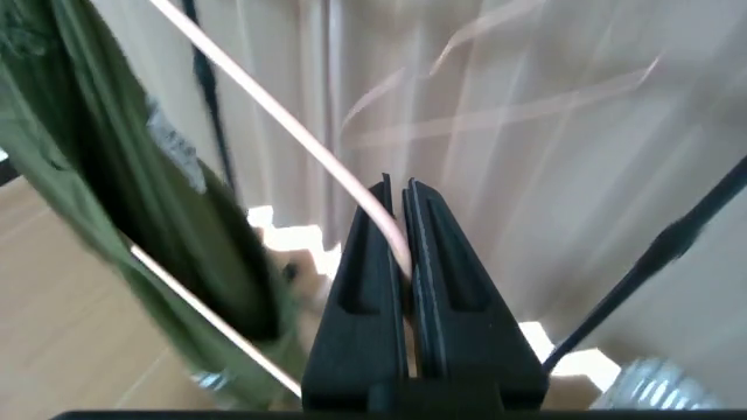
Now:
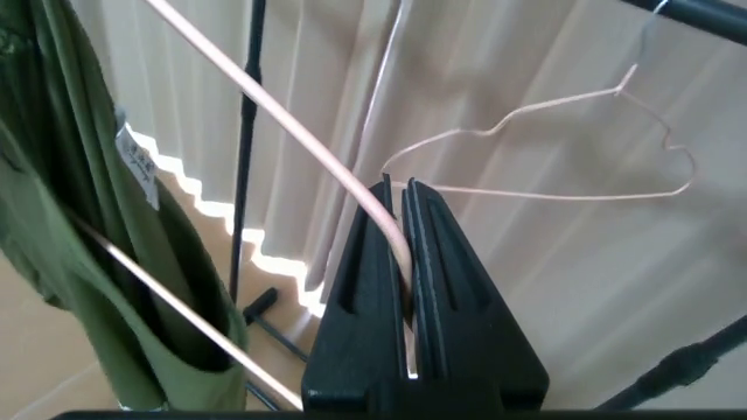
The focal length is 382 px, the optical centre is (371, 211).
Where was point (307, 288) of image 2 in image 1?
[326, 248]
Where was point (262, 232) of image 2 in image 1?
[266, 210]
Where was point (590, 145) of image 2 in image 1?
[555, 45]
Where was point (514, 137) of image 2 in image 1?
[478, 56]
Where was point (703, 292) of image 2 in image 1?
[695, 163]
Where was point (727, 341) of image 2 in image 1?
[704, 208]
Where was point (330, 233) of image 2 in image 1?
[330, 195]
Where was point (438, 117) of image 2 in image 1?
[400, 55]
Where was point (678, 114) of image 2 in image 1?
out of view
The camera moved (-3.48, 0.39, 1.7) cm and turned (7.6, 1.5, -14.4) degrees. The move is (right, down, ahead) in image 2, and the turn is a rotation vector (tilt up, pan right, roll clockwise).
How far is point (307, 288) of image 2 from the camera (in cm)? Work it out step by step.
In image 1: (326, 248)
Lens distortion: small
Corrected for the turn = (326, 248) rotated by (-7.6, -1.5, 14.4) degrees = (300, 286)
Shift in x = 300 − 307 = -7 px, too small to triangulate
Estimated depth ≈ 122.0 cm
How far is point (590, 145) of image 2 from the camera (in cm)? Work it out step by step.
In image 1: (555, 45)
Lens distortion: small
Corrected for the turn = (555, 45) rotated by (-7.6, -1.5, 14.4) degrees = (564, 150)
Shift in x = 564 − 590 = -26 px
Pixels from centre = 564 − 371 = 193 px
Depth = (focal length × move right − pixels from centre × move ahead) / shift = (382 × (-3.48) − 193 × 1.7) / (-26) = (-1329.36 − 328.1) / (-26) = -1657.46 / (-26) = 63.7 cm
